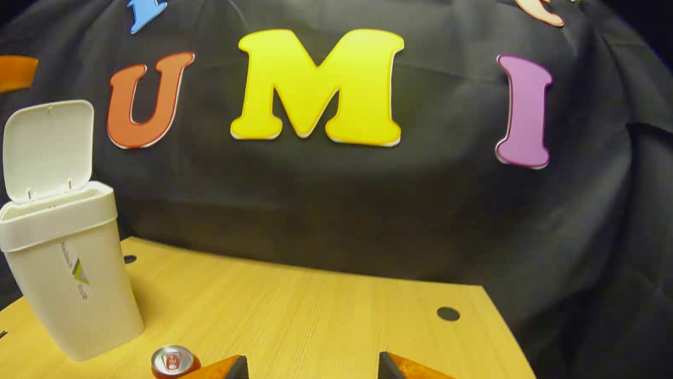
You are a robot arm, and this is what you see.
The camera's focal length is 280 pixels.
The pop can near (173, 362) sits 195 mm from the camera.
Taking the spot at pixel (269, 333) as the reference, the desk near (348, 315) is farther away by 86 mm.
From where the picture was taken, the spot at pixel (299, 332) is about 419 mm away.
Along the optical axis, the spot at pixel (152, 178) is offset behind the spot at pixel (202, 354) by 309 mm.
The pop can near (173, 362) and the desk near (348, 315) sit about 368 mm from each other.
Measured from the camera, the spot at pixel (240, 286) is 548 mm away.
Relative to the camera, the spot at pixel (518, 300) sits at a depth of 613 mm.
The camera depth at the spot at pixel (455, 171) is 553 mm.
